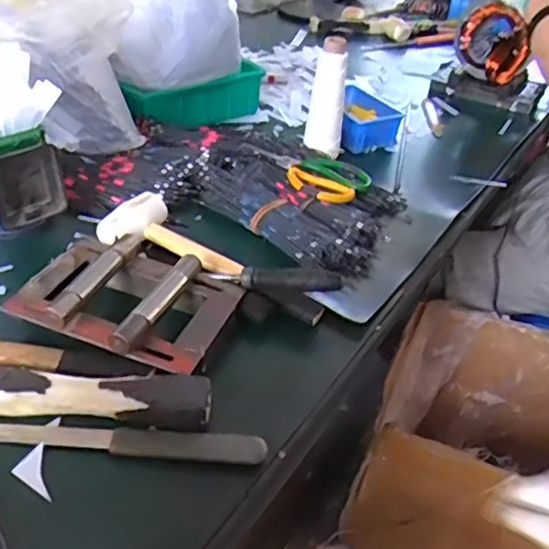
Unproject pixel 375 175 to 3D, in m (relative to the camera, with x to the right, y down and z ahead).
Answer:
(0.161, -0.159, 0.998)

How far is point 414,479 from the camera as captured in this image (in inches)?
37.52

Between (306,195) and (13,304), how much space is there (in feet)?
1.207

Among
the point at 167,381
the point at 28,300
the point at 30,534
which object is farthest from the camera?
the point at 28,300

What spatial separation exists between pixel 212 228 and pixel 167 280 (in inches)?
6.95

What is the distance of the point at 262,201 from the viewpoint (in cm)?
73.5

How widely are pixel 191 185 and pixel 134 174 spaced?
0.074 meters

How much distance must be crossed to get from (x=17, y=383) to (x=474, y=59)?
1.036m

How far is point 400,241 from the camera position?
0.744 metres

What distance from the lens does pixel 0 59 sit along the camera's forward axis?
0.649m

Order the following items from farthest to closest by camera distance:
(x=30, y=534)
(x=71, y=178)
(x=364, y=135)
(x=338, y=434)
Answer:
(x=338, y=434) > (x=364, y=135) > (x=71, y=178) > (x=30, y=534)

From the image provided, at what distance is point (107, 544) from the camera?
0.445 metres

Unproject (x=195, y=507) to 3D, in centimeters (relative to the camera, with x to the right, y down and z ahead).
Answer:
(-6.0, 17.8, 47.0)

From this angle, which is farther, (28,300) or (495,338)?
(495,338)

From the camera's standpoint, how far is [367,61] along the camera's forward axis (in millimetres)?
1387

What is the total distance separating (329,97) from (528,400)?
0.742m

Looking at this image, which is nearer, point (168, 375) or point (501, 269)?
point (168, 375)

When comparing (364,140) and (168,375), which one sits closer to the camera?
(168,375)

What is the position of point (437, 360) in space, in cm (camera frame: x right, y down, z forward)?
(30.5, 16.1, 116.9)

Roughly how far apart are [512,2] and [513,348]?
1.987 ft

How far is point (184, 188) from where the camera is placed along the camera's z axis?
795mm

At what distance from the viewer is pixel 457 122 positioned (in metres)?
1.246

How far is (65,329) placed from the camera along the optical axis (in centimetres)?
55.0
